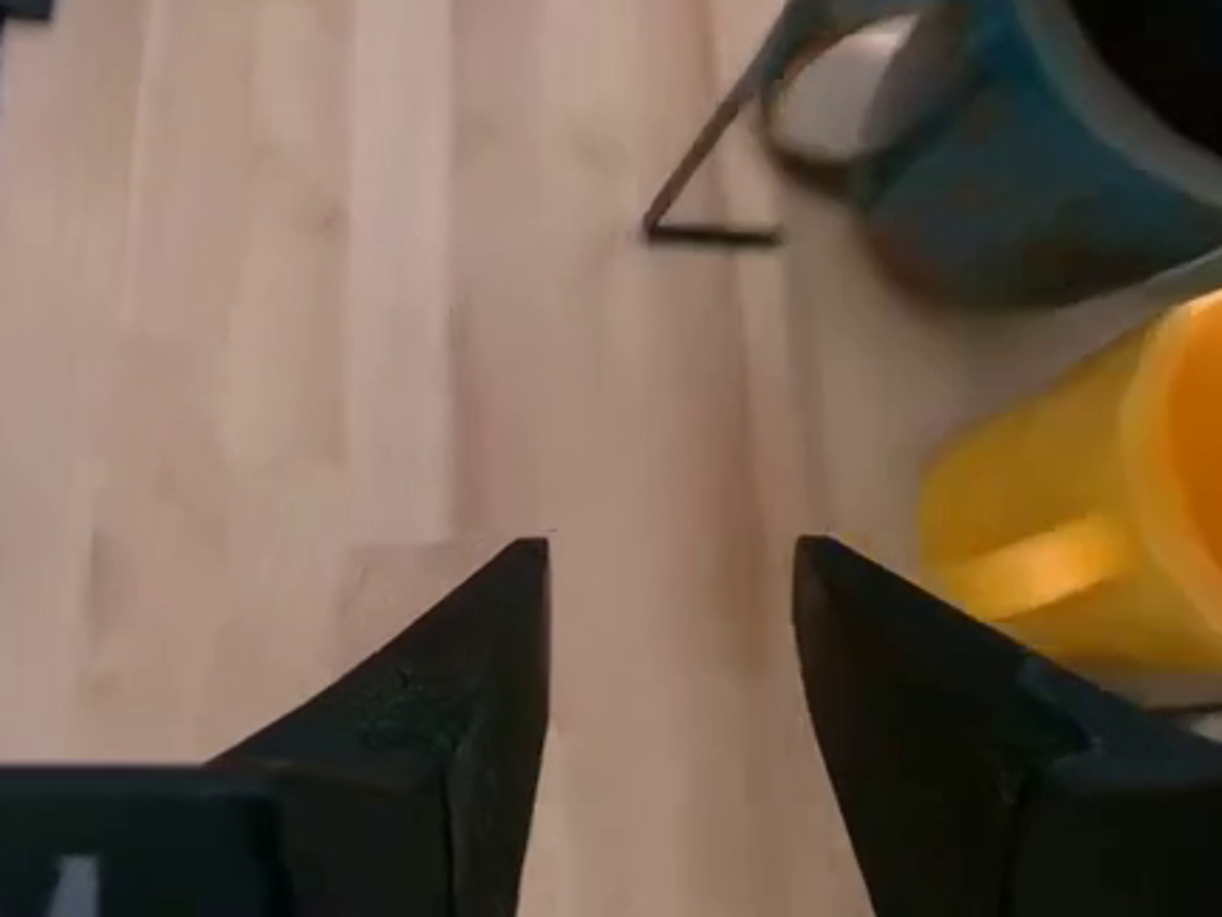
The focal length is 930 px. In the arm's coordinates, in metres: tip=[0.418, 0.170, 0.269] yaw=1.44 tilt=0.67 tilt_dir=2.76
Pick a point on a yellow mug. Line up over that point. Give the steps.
Yellow mug: pixel (1214, 516)
Where the gripper would land: (488, 653)
Gap right in the picture ≈ 0.180 m
Gap up in the picture ≈ 0.031 m
Picture right, in the arm's axes = (cos(yaw), sin(yaw)) = (cos(1.44), sin(1.44)) = (0.130, 0.991)
Picture up, in the arm's axes = (-sin(yaw), cos(yaw)) = (-0.991, 0.130)
Move = gap right × picture right + gap up × picture up = 0.180 × (0.130, 0.991) + 0.031 × (-0.991, 0.130) = (-0.007, 0.182) m
Goal = tip + move = (0.418, 0.170) + (-0.007, 0.182) = (0.411, 0.352) m
Length of the move = √((-0.007)² + 0.182²) = 0.182 m
Lined up before the move (within 0.02 m)? 0.182 ≥ 0.02, so no
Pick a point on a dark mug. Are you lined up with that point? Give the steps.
Dark mug: pixel (1164, 80)
Where the gripper would land: (488, 653)
Gap right in the picture ≈ 0.166 m
Gap up in the picture ≈ 0.149 m
Picture right, in the arm's axes = (cos(yaw), sin(yaw)) = (cos(1.44), sin(1.44)) = (0.130, 0.991)
Picture up, in the arm's axes = (-sin(yaw), cos(yaw)) = (-0.991, 0.130)
Move = gap right × picture right + gap up × picture up = 0.166 × (0.130, 0.991) + 0.149 × (-0.991, 0.130) = (-0.126, 0.184) m
Goal = tip + move = (0.418, 0.170) + (-0.126, 0.184) = (0.292, 0.354) m
Length of the move = √((-0.126)² + 0.184²) = 0.223 m
Lined up (within 0.02 m)? 0.223 ≥ 0.02, so no
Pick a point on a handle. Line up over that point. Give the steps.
Handle: pixel (1065, 561)
Where the gripper would land: (488, 653)
Gap right in the picture ≈ 0.100 m
Gap up in the picture ≈ 0.011 m
Picture right, in the arm's axes = (cos(yaw), sin(yaw)) = (cos(1.44), sin(1.44)) = (0.130, 0.991)
Picture up, in the arm's axes = (-sin(yaw), cos(yaw)) = (-0.991, 0.130)
Move = gap right × picture right + gap up × picture up = 0.100 × (0.130, 0.991) + 0.011 × (-0.991, 0.130) = (0.002, 0.101) m
Goal = tip + move = (0.418, 0.170) + (0.002, 0.101) = (0.420, 0.271) m
Length of the move = √(0.002² + 0.101²) = 0.101 m
Lined up before the move (within 0.02 m)? 0.101 ≥ 0.02, so no
